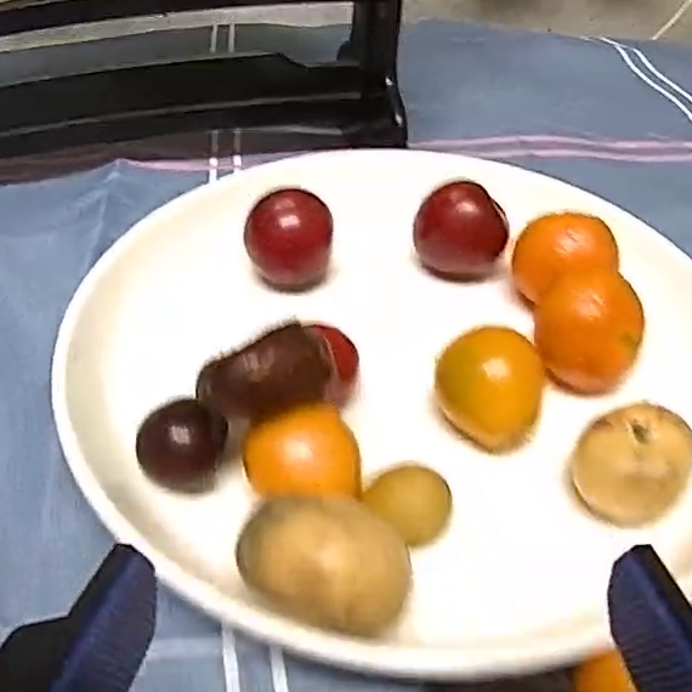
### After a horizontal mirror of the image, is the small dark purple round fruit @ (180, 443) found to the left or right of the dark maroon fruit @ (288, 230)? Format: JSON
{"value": "right"}

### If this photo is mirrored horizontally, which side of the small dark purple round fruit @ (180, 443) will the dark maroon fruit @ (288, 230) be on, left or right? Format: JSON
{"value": "left"}

